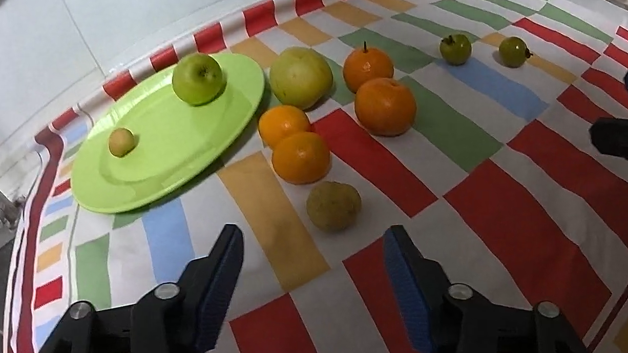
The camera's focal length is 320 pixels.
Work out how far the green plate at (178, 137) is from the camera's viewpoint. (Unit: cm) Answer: approx. 26.6 centimeters
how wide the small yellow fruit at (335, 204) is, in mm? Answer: approx. 28 millimeters
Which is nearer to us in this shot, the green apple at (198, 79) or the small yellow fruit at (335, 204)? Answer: the small yellow fruit
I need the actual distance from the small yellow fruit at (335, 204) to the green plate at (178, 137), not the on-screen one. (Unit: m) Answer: approx. 0.175 meters
